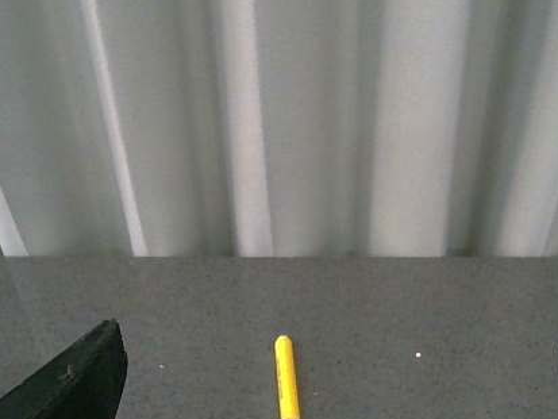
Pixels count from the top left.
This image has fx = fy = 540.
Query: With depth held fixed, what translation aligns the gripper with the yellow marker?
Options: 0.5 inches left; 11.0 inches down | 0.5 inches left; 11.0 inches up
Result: 0.5 inches left; 11.0 inches down
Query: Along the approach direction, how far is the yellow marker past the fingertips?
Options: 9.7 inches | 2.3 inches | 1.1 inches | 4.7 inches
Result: 9.7 inches
